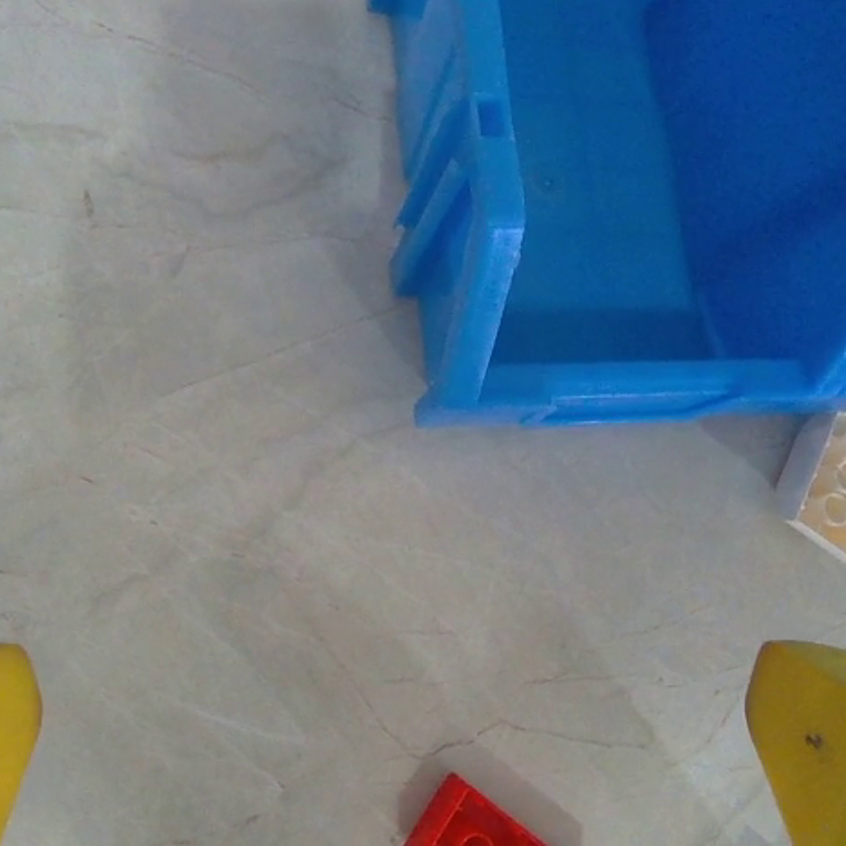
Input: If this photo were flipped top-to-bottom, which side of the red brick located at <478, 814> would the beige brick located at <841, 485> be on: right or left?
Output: Right.
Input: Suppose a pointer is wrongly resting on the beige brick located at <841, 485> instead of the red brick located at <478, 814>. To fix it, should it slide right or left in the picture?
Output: Left.
